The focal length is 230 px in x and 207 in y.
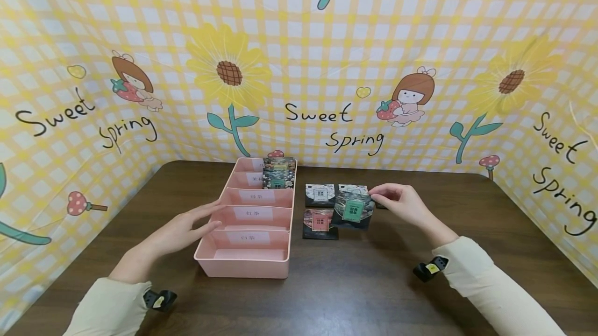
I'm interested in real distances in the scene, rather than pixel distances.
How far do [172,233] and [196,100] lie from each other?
35.2 cm

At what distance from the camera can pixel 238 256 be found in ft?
1.49

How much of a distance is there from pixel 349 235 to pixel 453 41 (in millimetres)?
485

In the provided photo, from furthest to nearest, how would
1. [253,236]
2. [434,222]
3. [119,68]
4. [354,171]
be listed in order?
[354,171] > [119,68] > [253,236] > [434,222]

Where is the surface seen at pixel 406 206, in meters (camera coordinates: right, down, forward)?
(0.176, 0.076, 0.411)

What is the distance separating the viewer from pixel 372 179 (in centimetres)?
68.6

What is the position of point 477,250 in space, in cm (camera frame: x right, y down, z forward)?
(25.3, 13.8, 34.2)

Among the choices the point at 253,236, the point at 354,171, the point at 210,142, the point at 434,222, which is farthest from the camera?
the point at 354,171

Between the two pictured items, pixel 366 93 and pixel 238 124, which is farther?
pixel 238 124

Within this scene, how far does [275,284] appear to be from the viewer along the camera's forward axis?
0.41 m

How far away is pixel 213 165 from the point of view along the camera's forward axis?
2.364 feet

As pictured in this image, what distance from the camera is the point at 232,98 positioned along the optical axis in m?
0.54

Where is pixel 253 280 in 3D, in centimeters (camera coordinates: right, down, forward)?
(-10.2, 22.9, 41.8)

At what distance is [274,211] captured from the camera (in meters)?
0.48

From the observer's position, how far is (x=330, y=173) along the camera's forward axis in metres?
0.69

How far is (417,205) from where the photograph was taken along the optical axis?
0.40m

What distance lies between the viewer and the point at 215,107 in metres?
0.56

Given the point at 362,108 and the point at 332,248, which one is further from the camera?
the point at 362,108

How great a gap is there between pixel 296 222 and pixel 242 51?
414 millimetres

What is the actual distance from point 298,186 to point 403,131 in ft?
1.06

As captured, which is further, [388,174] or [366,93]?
[388,174]

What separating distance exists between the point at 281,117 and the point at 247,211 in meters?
0.26

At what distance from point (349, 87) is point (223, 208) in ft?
1.25
